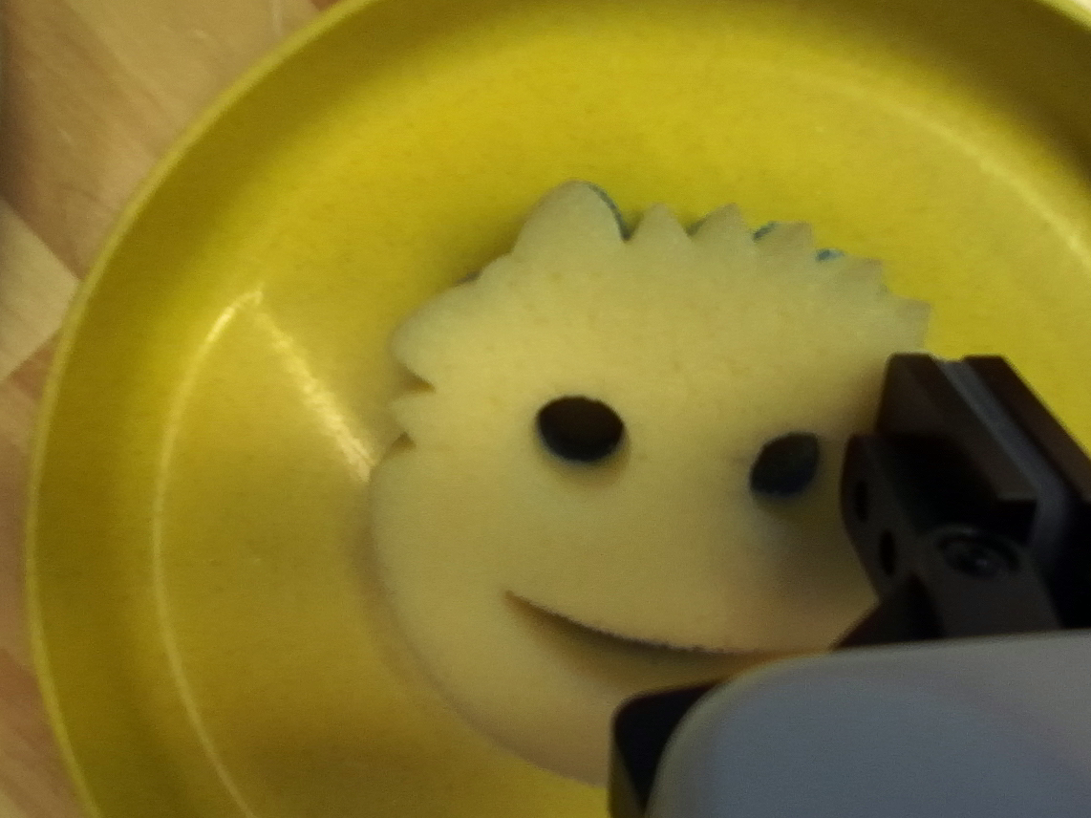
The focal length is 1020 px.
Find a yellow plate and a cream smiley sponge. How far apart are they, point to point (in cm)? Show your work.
Yellow plate: pixel (776, 58), depth ≈ 18.8 cm
Cream smiley sponge: pixel (616, 557), depth ≈ 17.2 cm
Difference across the image ≈ 9.5 cm
Depth difference = 18.8 − 17.2 = 1.6 cm
Total distance = √(difference across the image² + depth difference²) = √(9.5² + 1.6²) = 9.6 cm
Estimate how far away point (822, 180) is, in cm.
19.4
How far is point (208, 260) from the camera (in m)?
0.194
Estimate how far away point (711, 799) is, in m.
0.071
